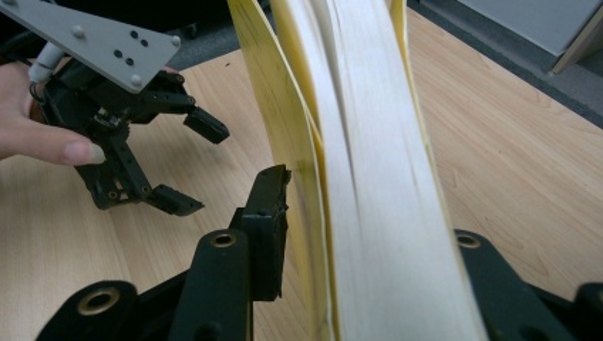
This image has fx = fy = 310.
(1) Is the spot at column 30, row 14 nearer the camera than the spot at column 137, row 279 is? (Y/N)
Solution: Y
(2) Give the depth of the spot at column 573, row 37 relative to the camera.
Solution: 1130 mm
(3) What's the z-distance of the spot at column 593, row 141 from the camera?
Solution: 322 mm
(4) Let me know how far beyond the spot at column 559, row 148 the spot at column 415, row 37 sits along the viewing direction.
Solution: 114 mm
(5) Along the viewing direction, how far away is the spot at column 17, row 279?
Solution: 258 mm
